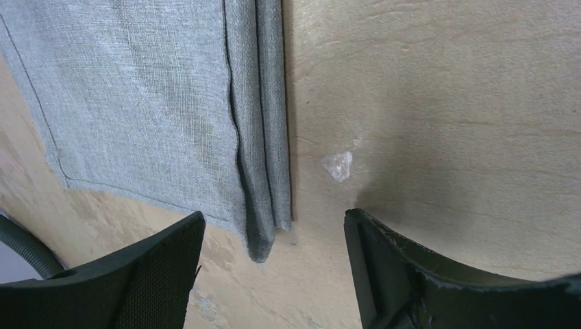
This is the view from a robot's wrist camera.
(1) I need to line up with the cloth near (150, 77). How far sideways? Give it in cm.
Solution: 7.3 cm left
(2) How far forward along the gripper's axis does the cloth sit relative to the gripper's fingertips? Give it in cm.
Solution: ~6.6 cm
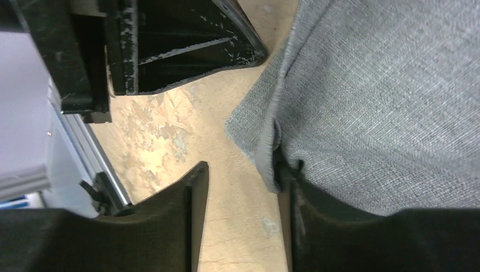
(3) I need to line up with the grey cloth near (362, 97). How far sideways? Give it in cm.
Solution: 6.1 cm right
(4) How far forward along the gripper's axis does the grey cloth sit relative to the gripper's fingertips? Give it in cm.
Solution: ~1.2 cm
